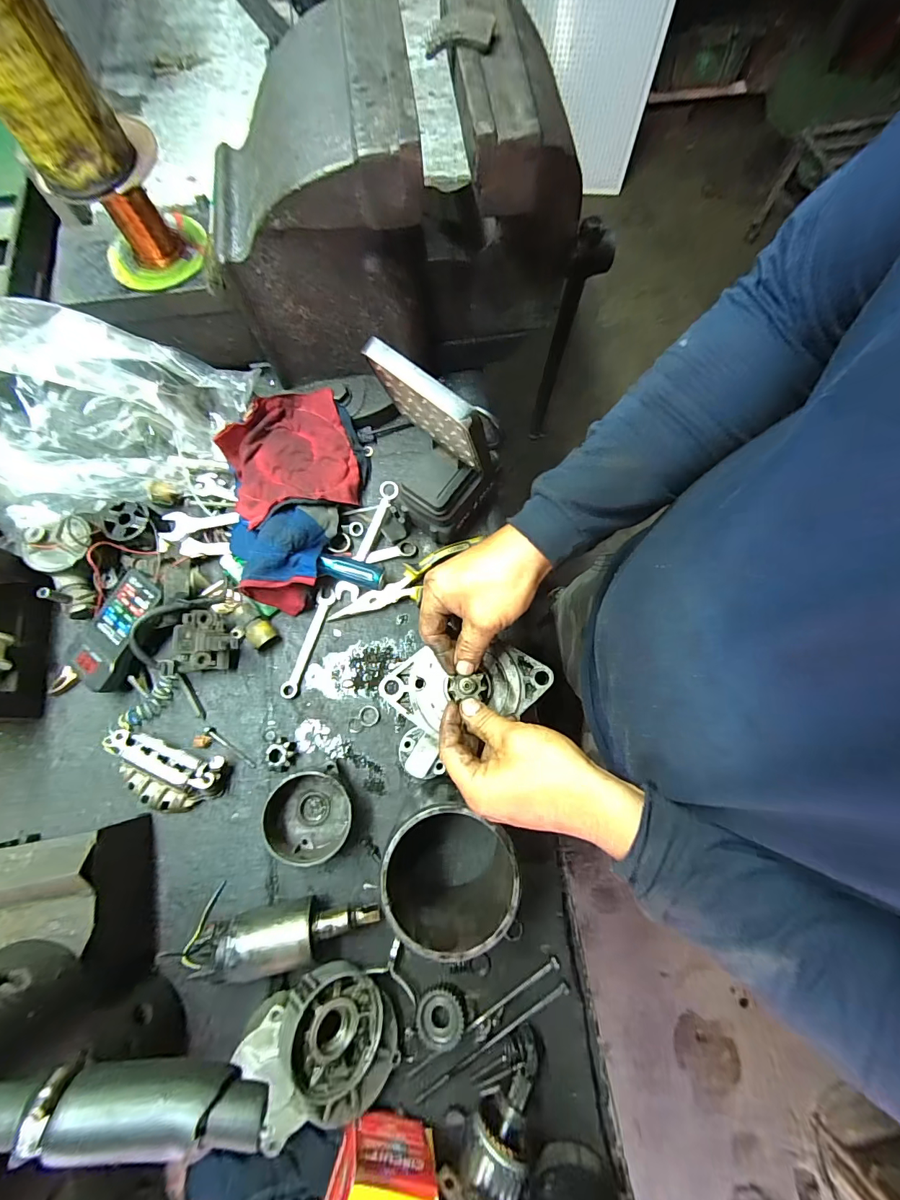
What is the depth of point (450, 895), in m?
0.329
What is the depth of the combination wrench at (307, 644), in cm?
47.7
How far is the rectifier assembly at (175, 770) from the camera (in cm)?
42.8
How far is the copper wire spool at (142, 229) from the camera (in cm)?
39.2
